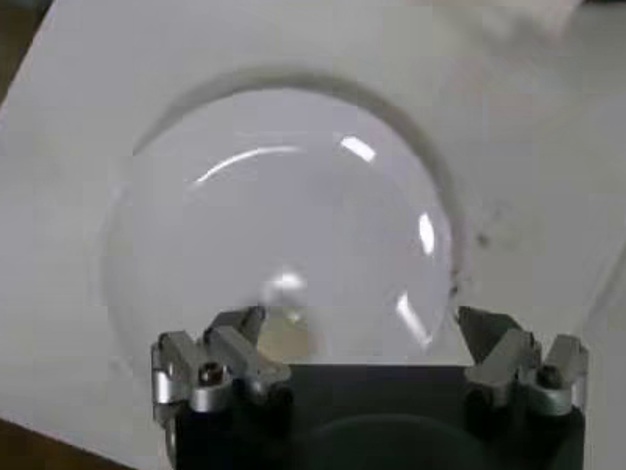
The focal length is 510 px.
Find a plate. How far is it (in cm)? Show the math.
Position in the image: (278, 208)
Opposite edges: (104, 237), (447, 219)
Span in the image = sqrt((447 - 104)^2 + (237 - 219)^2) = 343 px
True span: about 30.5 cm
Depth = focal length * true span / span in the image = 510 * 30.5 / 343 = 45.3 cm
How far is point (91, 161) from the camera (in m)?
0.440
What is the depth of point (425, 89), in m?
0.479
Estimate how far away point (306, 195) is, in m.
0.468
